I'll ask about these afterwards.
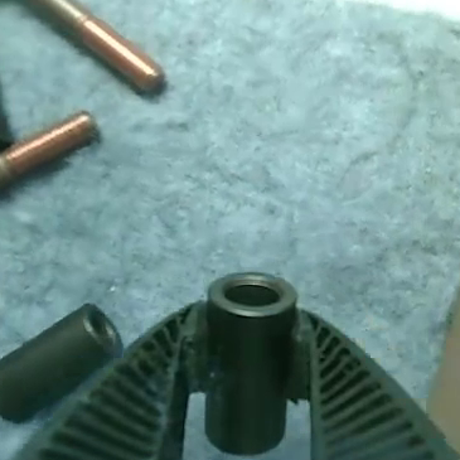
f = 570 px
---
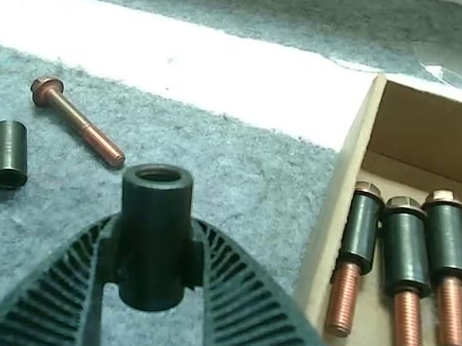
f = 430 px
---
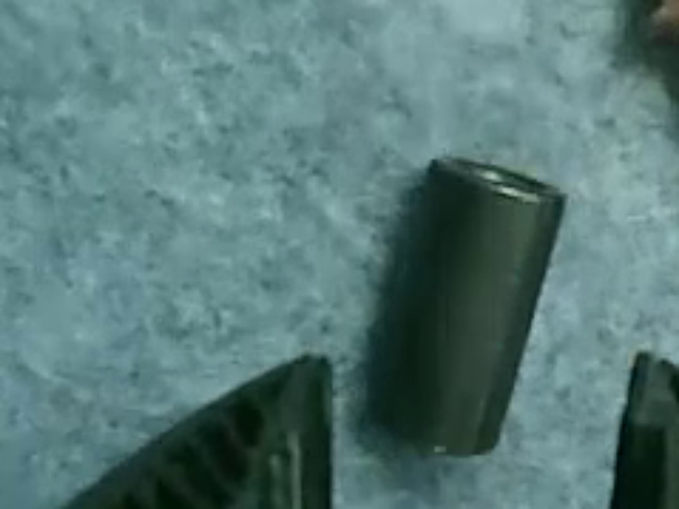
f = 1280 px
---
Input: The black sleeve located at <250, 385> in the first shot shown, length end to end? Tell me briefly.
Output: 3.9 centimeters end to end.
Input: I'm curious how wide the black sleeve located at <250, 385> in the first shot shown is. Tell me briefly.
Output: Best guess: 1.8 centimeters.
